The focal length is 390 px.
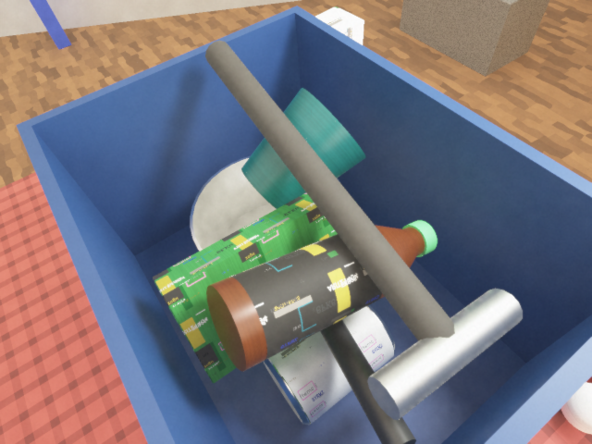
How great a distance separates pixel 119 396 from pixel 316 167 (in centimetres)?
32.4

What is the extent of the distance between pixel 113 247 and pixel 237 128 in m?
0.200

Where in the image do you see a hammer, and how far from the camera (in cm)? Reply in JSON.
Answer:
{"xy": [376, 259], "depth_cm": 26.2}

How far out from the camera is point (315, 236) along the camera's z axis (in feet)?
1.063

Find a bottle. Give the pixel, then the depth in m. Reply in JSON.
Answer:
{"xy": [301, 294], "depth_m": 0.256}

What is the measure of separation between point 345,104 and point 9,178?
218.5 centimetres

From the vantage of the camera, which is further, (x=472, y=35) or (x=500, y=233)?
(x=472, y=35)

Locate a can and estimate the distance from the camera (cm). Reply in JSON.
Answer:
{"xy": [319, 369], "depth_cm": 34.0}

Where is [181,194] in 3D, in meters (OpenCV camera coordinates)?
(-0.143, -0.034, 0.491)

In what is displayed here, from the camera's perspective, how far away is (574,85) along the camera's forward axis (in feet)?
6.853

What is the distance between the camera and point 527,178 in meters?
0.281

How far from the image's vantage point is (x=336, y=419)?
38.1cm

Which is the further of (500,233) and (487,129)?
(500,233)

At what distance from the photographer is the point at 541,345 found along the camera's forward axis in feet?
1.192

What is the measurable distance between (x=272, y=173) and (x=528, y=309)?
10.26 inches

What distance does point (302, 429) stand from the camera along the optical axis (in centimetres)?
37.8

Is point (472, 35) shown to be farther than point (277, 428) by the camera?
Yes

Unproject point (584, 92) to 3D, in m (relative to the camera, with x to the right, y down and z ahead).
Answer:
(1.513, -0.682, 2.053)

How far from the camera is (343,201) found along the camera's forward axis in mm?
281

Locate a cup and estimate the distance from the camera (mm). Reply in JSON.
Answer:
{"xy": [317, 136], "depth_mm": 329}

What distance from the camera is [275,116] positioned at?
0.317 meters
